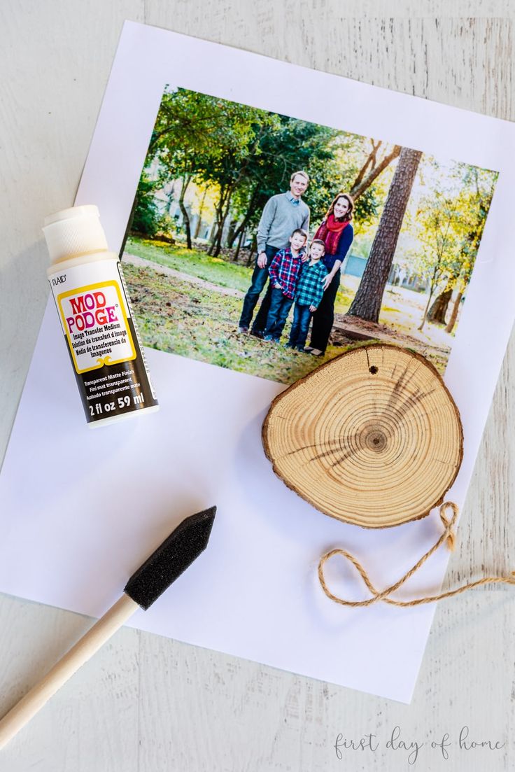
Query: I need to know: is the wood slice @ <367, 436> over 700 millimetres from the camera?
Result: No.
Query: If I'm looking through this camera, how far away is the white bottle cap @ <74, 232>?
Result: 355 millimetres.
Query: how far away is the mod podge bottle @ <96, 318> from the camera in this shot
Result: 357 millimetres.
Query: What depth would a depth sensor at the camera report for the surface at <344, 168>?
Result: 399 millimetres.
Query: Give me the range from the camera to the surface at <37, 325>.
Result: 398 millimetres.
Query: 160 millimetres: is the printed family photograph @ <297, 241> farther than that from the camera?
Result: Yes.
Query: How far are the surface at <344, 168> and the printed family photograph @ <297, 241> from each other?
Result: 45 millimetres.
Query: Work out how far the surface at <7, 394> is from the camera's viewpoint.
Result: 398 millimetres.
